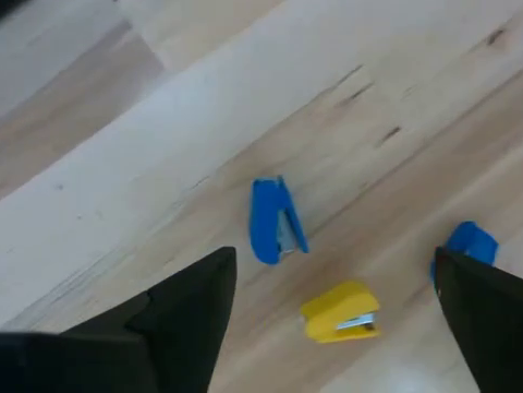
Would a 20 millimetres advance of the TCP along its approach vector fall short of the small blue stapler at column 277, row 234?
Yes
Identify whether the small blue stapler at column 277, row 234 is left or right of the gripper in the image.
Easy: left.
